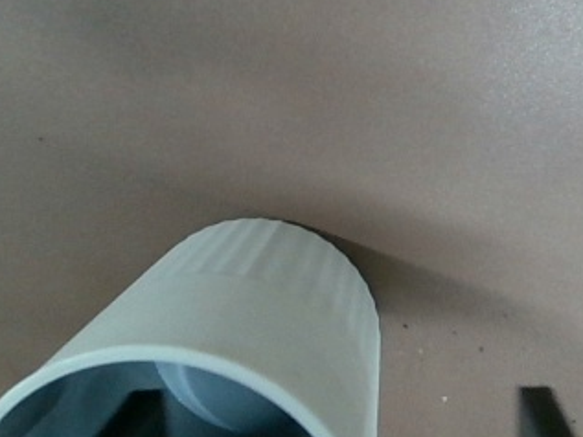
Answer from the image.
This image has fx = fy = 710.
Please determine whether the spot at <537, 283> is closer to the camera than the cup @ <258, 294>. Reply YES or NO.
NO.
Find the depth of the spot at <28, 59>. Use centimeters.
22.2 centimeters.
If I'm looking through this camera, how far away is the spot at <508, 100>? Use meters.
0.200 meters.
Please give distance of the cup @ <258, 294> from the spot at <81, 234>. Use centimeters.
8.8 centimeters.
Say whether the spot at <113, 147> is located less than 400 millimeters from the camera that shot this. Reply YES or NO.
YES.
